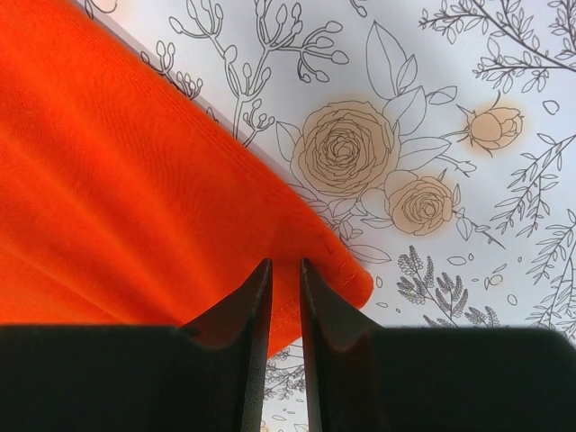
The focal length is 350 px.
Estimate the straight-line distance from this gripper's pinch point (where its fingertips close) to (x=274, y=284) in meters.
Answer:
0.020

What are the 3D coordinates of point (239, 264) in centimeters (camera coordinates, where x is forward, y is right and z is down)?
(16.0, -2.2, 2.0)

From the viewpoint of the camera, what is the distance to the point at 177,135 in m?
0.132

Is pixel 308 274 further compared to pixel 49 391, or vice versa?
pixel 308 274

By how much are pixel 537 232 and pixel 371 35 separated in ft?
0.364

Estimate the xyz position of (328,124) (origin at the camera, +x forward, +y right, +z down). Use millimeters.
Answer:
(132, 15, -36)

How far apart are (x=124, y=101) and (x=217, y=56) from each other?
37 mm

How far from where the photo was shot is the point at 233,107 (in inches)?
5.10

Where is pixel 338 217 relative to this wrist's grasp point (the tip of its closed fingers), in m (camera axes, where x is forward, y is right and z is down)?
(0.001, 0.023, -0.020)

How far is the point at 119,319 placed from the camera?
0.174 metres

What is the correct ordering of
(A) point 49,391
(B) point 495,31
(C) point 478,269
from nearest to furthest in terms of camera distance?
(A) point 49,391 → (B) point 495,31 → (C) point 478,269

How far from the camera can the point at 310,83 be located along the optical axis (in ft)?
0.411

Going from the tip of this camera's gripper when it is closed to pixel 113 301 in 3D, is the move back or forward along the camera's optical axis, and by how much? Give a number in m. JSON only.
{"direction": "forward", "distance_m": 0.020}

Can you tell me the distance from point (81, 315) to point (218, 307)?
0.123 metres

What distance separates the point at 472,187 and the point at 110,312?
0.576ft

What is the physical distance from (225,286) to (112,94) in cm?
9.2

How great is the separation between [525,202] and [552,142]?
0.083 ft

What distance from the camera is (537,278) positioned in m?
0.164

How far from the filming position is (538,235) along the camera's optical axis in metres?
0.153

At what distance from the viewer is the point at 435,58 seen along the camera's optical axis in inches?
4.76

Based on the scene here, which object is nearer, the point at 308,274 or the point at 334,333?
the point at 334,333

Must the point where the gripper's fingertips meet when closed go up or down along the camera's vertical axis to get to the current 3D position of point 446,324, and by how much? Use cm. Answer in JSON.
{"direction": "down", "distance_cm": 3.4}

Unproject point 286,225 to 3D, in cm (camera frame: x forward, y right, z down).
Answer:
(15.2, -0.1, 0.2)

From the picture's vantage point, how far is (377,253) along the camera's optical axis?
159 mm

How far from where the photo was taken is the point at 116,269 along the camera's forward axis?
16.3 cm

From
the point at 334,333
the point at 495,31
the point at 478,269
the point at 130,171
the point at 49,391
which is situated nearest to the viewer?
the point at 49,391

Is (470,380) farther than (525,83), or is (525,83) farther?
(525,83)
